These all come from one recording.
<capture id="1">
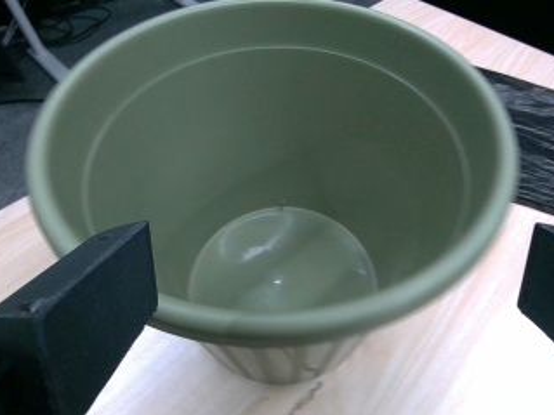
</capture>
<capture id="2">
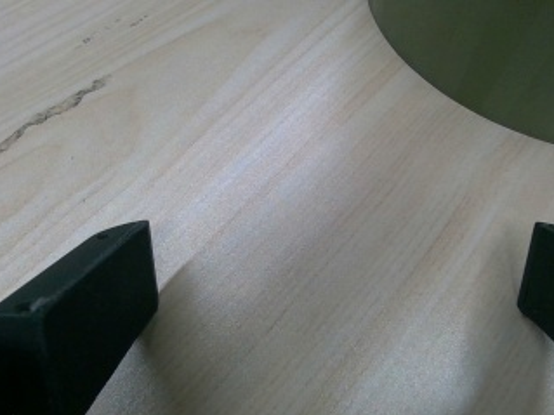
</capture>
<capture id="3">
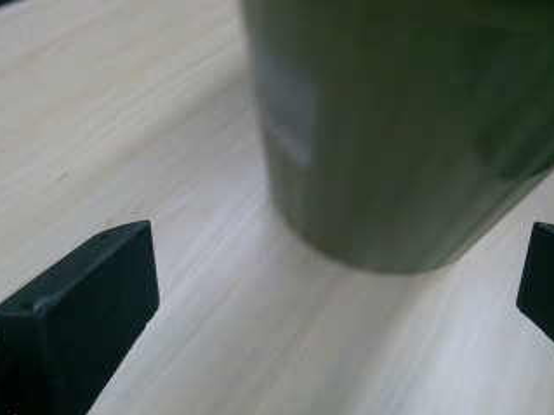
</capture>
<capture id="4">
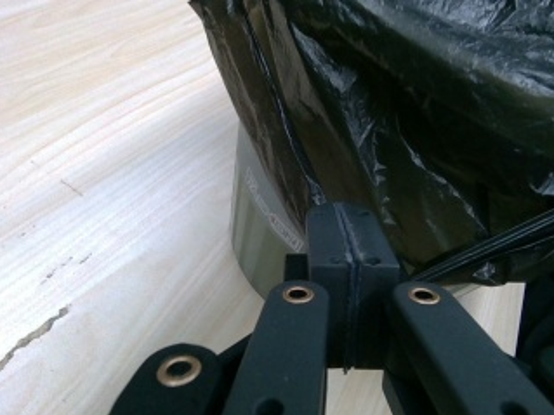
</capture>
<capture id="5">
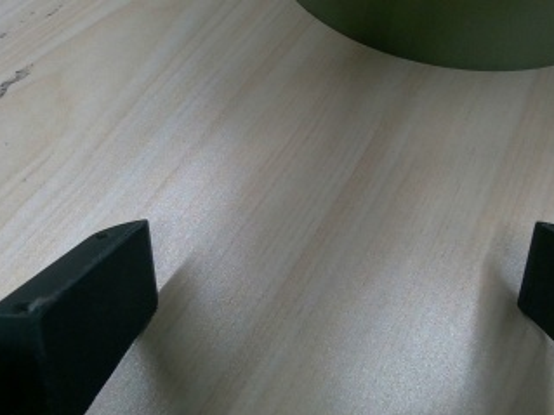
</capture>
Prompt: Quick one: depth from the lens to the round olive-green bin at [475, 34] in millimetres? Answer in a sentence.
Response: The estimated depth of the round olive-green bin at [475, 34] from the camera is 116 millimetres.

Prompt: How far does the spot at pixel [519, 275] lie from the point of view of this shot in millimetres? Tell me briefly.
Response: The depth of the spot at pixel [519, 275] is 96 millimetres.

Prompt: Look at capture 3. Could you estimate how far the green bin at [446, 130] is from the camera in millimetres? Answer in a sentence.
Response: The green bin at [446, 130] is at a depth of 127 millimetres.

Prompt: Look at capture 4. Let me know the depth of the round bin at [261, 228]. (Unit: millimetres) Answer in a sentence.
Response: Measured from the camera, the round bin at [261, 228] is 198 millimetres away.

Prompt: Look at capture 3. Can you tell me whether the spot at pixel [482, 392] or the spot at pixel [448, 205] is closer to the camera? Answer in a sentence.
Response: Between the spot at pixel [482, 392] and the spot at pixel [448, 205], the one closer to the camera is the spot at pixel [448, 205].

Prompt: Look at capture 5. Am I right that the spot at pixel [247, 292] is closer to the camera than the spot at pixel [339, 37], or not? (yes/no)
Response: Yes.

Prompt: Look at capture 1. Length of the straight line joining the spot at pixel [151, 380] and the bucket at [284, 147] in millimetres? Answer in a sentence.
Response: The actual distance between the spot at pixel [151, 380] and the bucket at [284, 147] is close to 207 millimetres.

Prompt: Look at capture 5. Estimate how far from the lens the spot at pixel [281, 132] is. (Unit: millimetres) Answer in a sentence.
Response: The z-distance from the camera to the spot at pixel [281, 132] is 121 millimetres.

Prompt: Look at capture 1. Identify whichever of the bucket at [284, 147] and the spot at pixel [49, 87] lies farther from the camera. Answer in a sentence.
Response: Of the bucket at [284, 147] and the spot at pixel [49, 87], the one with the larger depth is the spot at pixel [49, 87].

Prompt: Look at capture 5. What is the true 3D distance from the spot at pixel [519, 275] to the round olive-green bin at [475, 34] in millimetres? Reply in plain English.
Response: Straight-line distance, the spot at pixel [519, 275] to the round olive-green bin at [475, 34]: 77 millimetres.

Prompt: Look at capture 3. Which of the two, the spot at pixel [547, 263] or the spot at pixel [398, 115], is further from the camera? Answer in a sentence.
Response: Of the spot at pixel [547, 263] and the spot at pixel [398, 115], the one with the larger depth is the spot at pixel [398, 115].

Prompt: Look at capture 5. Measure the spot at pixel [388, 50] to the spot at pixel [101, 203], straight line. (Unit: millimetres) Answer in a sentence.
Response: The distance separating the spot at pixel [388, 50] and the spot at pixel [101, 203] is roughly 109 millimetres.

